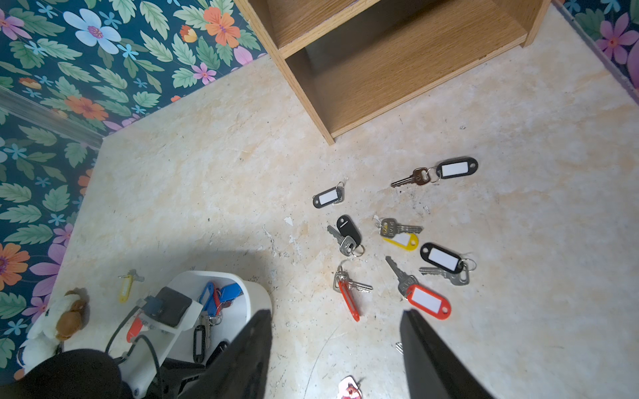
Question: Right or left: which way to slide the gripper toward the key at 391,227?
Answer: Right.

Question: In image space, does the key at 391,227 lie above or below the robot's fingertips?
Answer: Above.

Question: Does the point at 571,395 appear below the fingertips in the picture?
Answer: Yes.

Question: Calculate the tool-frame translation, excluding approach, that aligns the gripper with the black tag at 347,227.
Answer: 2.4 cm right; 9.5 cm down.

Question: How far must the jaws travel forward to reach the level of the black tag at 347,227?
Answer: 20.5 cm.

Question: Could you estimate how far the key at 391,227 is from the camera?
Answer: 30.1 cm.

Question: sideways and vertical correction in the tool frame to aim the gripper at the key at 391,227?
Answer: 8.2 cm right; 8.3 cm down.

